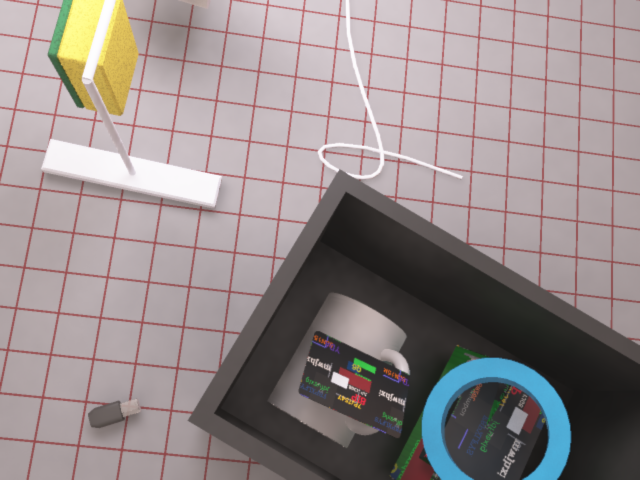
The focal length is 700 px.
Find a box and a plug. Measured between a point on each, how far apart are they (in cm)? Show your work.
Box: pixel (494, 440), depth ≈ 54.4 cm
Plug: pixel (112, 413), depth ≈ 59.6 cm
Difference across the image ≈ 31.2 cm
Depth difference = 59.6 − 54.4 = 5.2 cm
Straight-line distance = √(difference across the image² + depth difference²) = √(31.2² + 5.2²) = 31.6 cm
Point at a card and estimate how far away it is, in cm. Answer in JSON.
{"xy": [355, 384], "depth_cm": 52.1}
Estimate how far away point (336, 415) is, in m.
0.552
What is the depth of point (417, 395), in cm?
63.7
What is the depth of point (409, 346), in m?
0.645
